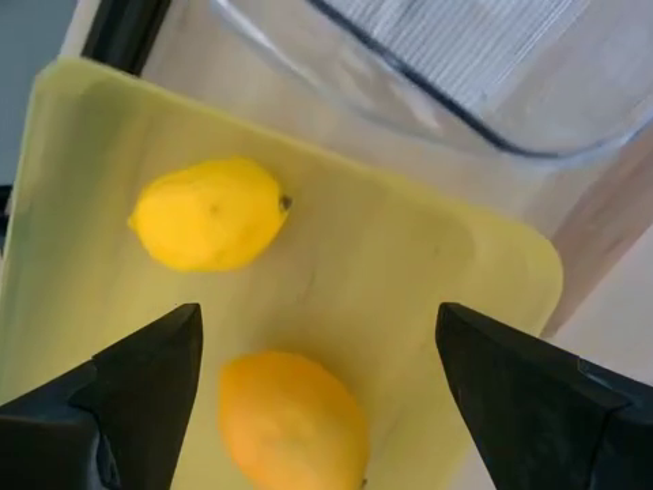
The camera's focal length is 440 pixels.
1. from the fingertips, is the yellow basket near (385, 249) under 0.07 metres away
no
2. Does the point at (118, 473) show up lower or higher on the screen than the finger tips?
lower
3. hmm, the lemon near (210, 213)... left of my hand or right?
left
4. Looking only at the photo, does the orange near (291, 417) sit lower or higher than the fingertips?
lower
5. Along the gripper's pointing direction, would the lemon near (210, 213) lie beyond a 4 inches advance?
no
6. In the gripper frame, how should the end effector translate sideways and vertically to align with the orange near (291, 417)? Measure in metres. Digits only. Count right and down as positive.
[-0.005, 0.069]
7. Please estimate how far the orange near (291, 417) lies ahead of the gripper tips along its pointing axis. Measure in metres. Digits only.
0.048
